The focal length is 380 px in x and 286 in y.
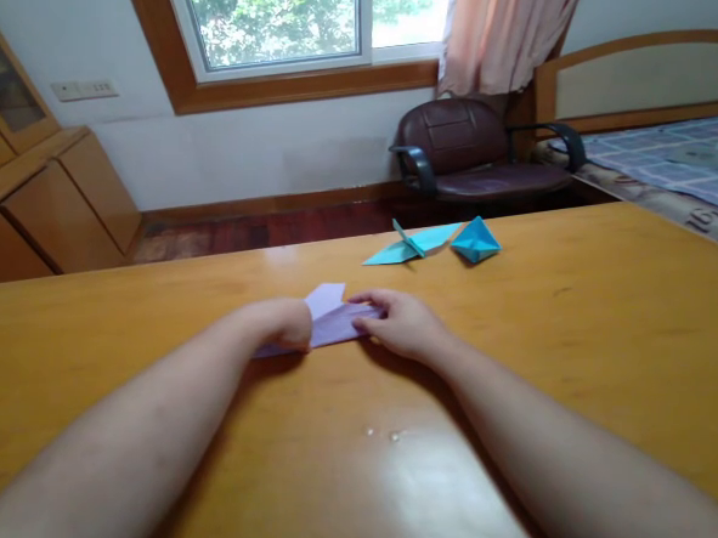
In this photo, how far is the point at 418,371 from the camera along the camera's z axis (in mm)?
453

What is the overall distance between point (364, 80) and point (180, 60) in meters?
0.77

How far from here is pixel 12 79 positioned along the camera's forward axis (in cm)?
114.8

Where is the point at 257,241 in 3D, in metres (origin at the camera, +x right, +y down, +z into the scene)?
(-0.456, -0.160, 1.654)

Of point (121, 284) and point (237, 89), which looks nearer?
point (121, 284)

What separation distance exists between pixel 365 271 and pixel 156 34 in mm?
1518

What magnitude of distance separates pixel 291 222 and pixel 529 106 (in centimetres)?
127.6

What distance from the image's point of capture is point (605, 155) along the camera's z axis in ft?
5.27

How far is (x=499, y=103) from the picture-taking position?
1697 millimetres

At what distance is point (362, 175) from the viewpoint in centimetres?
192.1

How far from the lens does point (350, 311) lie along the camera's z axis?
0.47 metres

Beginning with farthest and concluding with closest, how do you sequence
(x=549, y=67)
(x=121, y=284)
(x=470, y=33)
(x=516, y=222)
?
(x=549, y=67) > (x=470, y=33) > (x=516, y=222) > (x=121, y=284)

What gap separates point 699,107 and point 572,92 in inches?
25.44

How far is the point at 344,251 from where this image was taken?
0.61 meters

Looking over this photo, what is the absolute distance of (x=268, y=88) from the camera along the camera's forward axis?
144.7 centimetres

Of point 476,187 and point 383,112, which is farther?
point 383,112

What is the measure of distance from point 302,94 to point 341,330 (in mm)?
1552

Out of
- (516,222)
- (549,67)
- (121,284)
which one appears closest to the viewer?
(121,284)

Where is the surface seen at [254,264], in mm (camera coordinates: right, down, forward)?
(-160, -8, 567)

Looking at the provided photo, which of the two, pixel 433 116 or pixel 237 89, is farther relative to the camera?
pixel 433 116

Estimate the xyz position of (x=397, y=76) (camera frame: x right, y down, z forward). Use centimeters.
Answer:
(17.8, -112.0, 156.4)

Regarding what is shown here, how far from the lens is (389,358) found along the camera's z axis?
1.524 ft

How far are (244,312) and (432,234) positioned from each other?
0.35m
